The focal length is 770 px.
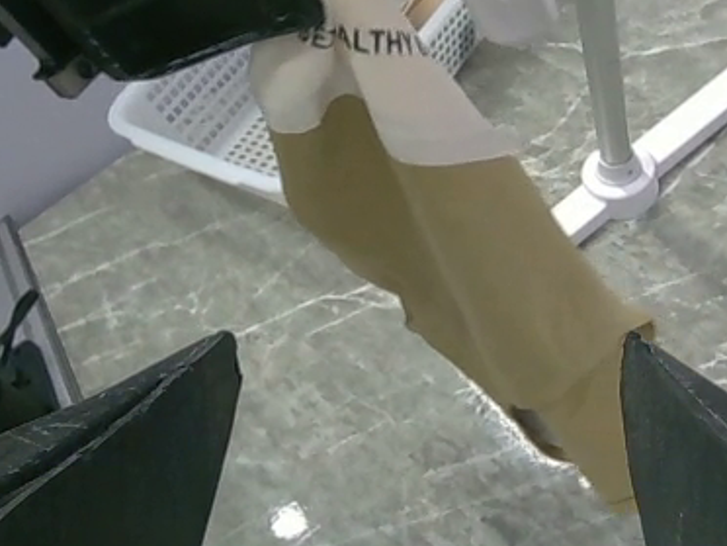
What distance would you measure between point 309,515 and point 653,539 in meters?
0.455

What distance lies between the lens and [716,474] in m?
0.089

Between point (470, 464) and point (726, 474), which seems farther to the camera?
point (470, 464)

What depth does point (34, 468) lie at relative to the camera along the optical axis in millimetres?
88

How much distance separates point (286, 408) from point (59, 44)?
39.1cm

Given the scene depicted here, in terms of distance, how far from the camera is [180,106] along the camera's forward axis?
0.775m

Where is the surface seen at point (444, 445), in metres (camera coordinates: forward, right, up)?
(0.536, 0.057, -0.120)

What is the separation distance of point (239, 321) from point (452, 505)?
0.256 meters

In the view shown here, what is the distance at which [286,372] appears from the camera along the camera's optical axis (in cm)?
62.3

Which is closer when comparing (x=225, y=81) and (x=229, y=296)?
(x=229, y=296)

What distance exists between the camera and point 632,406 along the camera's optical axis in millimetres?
133

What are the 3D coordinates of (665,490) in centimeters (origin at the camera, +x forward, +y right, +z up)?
(11.1, 4.5, -3.2)

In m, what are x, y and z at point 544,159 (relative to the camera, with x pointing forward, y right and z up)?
(0.645, 0.155, 0.097)

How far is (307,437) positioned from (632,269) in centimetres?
27.2

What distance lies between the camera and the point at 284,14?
220 millimetres

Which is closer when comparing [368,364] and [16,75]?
[368,364]

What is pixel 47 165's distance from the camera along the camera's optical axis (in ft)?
2.836

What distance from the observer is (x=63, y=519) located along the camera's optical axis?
0.293ft

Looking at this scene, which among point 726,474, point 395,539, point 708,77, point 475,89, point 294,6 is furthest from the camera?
point 475,89

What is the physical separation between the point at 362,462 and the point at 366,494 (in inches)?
0.91

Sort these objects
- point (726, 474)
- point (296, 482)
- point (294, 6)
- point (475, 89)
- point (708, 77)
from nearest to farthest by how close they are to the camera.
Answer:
1. point (726, 474)
2. point (294, 6)
3. point (296, 482)
4. point (708, 77)
5. point (475, 89)

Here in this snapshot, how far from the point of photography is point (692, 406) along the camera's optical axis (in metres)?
0.101

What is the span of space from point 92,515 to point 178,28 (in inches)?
7.09
